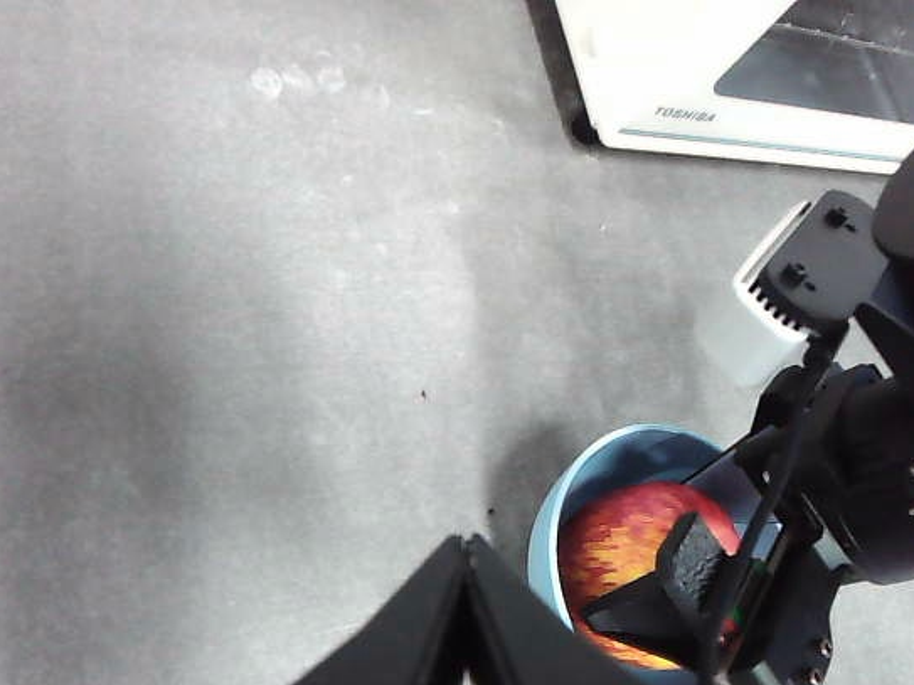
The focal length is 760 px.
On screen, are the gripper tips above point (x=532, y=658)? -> Yep.
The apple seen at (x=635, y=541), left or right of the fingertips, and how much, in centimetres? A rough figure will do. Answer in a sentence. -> The left-right offset of the apple seen at (x=635, y=541) with respect to the end effector is 6 cm to the right.
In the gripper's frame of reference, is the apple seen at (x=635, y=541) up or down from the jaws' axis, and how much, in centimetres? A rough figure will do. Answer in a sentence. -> In the gripper frame, the vertical correction needed to align with the apple seen at (x=635, y=541) is 8 cm down.
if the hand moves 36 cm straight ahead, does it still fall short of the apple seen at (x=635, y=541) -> nope
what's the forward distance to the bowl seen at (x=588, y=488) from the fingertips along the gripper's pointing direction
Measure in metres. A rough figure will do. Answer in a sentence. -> The remaining forward travel before the fingers are even with the bowl seen at (x=588, y=488) is 0.19 m.
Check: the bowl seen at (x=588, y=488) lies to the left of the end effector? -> nope
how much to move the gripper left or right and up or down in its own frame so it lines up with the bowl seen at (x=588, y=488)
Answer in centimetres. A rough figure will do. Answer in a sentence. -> To center the bowl seen at (x=588, y=488) on the tool axis, the gripper moves 5 cm to the right and 8 cm down.
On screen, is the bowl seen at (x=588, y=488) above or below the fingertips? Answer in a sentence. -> The bowl seen at (x=588, y=488) appears above the fingertips in the photo.
